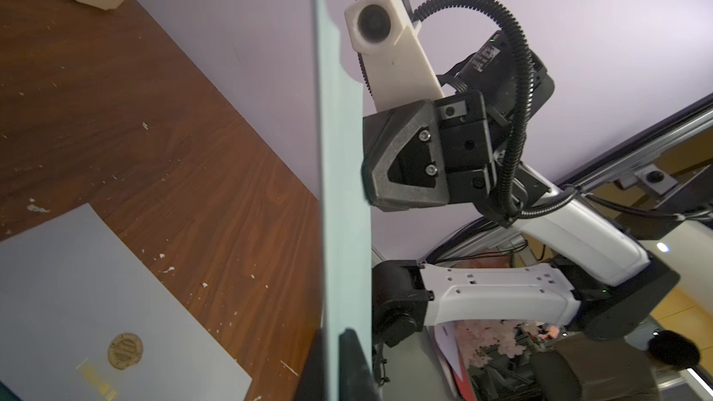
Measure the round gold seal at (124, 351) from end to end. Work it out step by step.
Actual size ≈ 2.3 cm
Opposite edges: (118, 335), (131, 365)
Apparent size = √((131 - 118)² + (365 - 335)²) = 33 px
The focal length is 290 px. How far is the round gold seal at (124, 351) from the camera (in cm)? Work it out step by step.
Distance from the camera = focal length · actual size / apparent size = 290 · 2.3 / 33 = 20.2 cm
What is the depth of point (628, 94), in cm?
52.0
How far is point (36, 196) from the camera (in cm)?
22.6
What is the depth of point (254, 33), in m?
0.53
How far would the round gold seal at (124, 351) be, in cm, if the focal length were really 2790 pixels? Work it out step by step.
Distance from the camera = focal length · actual size / apparent size = 2790 · 2.3 / 33 = 194.5 cm
